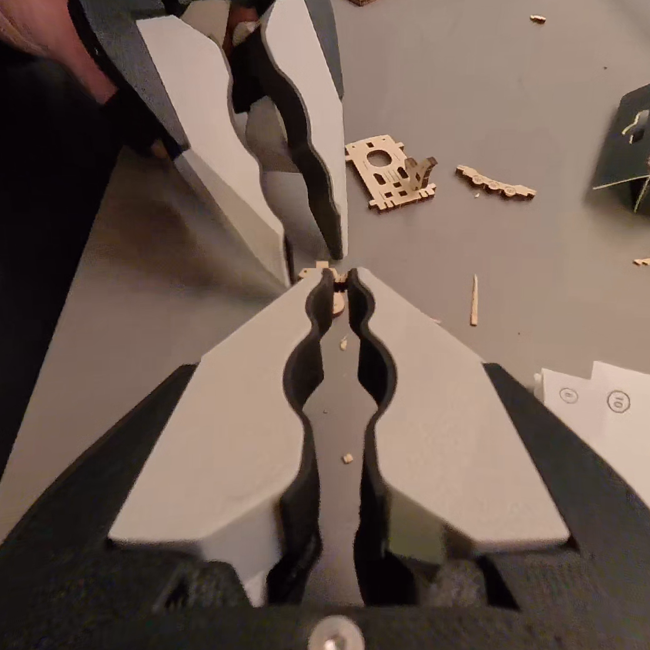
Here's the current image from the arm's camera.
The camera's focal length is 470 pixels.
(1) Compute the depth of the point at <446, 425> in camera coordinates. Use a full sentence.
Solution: The point at <446, 425> has a depth from the camera of 0.081 m.
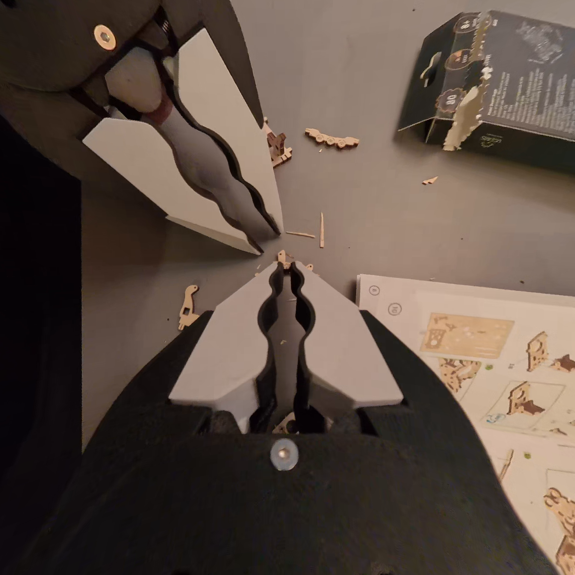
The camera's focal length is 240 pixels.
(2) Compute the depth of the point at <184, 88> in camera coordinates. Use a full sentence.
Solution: The point at <184, 88> has a depth from the camera of 0.101 m.
